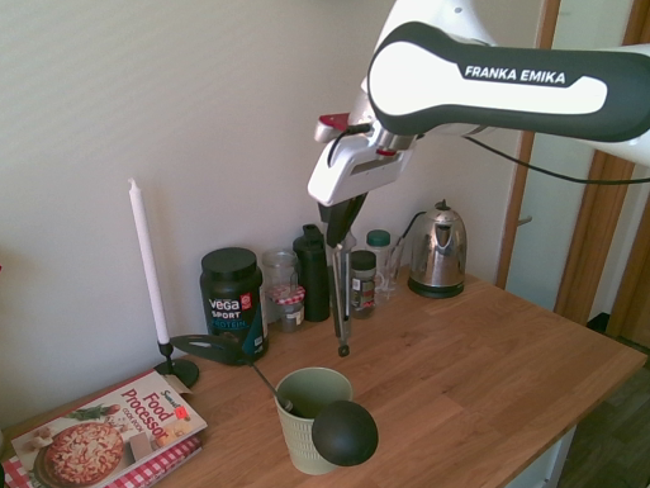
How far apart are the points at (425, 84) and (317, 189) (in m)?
0.200
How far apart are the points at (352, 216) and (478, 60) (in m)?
0.323
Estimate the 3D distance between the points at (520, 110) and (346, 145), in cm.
22.2
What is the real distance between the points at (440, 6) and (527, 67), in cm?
17.8
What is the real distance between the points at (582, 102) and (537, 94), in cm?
3.4
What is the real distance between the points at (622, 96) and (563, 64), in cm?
5.1
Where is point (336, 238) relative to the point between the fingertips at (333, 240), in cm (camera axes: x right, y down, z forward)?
0.3, 0.0, -1.5
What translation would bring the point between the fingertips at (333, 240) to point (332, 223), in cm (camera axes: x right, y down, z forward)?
-0.3, -2.1, -2.4
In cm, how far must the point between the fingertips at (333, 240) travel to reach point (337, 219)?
4.3
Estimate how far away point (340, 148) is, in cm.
58.6
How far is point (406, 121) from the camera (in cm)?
47.5
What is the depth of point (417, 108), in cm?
46.2
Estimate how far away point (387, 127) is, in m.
0.503
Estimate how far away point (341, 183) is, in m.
0.611
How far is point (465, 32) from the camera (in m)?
0.523
